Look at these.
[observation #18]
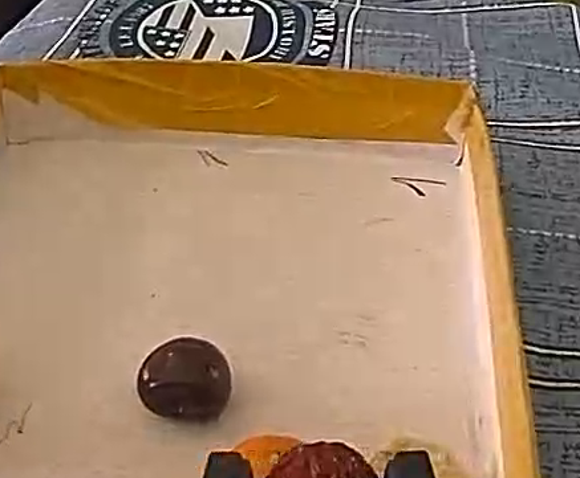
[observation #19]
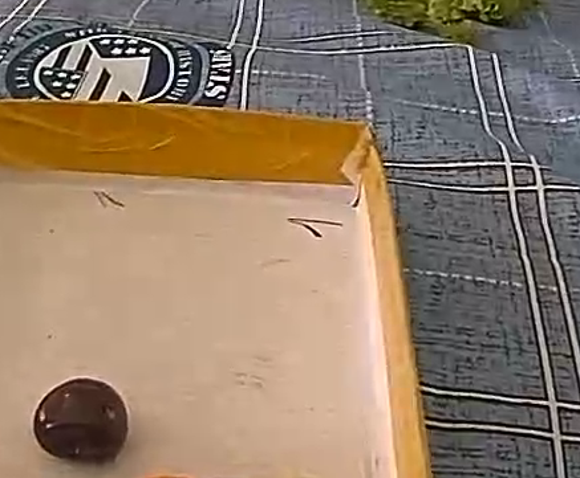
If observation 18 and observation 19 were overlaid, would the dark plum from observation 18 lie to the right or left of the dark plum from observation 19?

right

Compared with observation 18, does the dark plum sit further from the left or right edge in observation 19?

right

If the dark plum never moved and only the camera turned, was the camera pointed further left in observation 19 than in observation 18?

no

